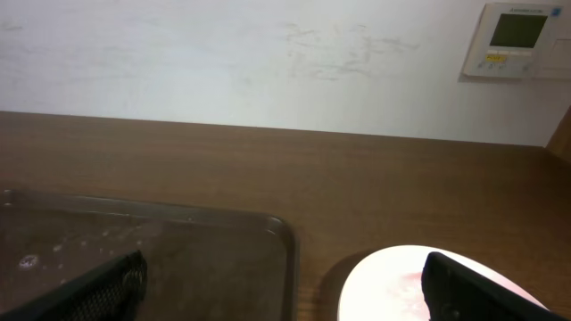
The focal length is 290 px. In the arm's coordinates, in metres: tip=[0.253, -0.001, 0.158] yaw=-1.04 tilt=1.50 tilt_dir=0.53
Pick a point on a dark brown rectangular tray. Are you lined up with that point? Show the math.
Dark brown rectangular tray: pixel (220, 254)
Spot straight below the gripper: below the picture
Gap right in the picture: about -0.061 m
Gap up in the picture: about 0.160 m
Picture right, in the arm's axes = (cos(yaw), sin(yaw)) = (cos(-1.04), sin(-1.04)) = (0.506, -0.862)
Picture up, in the arm's axes = (-sin(yaw), cos(yaw)) = (0.862, 0.506)
Move = gap right * picture right + gap up * picture up = -0.061 * (0.506, -0.862) + 0.160 * (0.862, 0.506) = (0.107, 0.134) m
Goal = tip + move = (0.253, -0.001) + (0.107, 0.134) = (0.360, 0.133) m
Length of the move = sqrt(0.107^2 + 0.134^2) = 0.171 m
Lined up (within 0.02 m)? 0.171 >= 0.02, so no
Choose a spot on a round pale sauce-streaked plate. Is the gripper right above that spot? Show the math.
Round pale sauce-streaked plate: pixel (381, 292)
Spot straight below the gripper: below the picture
Gap right in the picture: about 0.102 m
Gap up in the picture: about 0.115 m
Picture right, in the arm's axes = (cos(yaw), sin(yaw)) = (cos(-1.04), sin(-1.04)) = (0.506, -0.862)
Picture up, in the arm's axes = (-sin(yaw), cos(yaw)) = (0.862, 0.506)
Move = gap right * picture right + gap up * picture up = 0.102 * (0.506, -0.862) + 0.115 * (0.862, 0.506) = (0.151, -0.030) m
Goal = tip + move = (0.253, -0.001) + (0.151, -0.030) = (0.404, -0.031) m
Length of the move = sqrt(0.151^2 + (-0.030)^2) = 0.154 m
Lined up (within 0.02 m)? 0.154 >= 0.02, so no
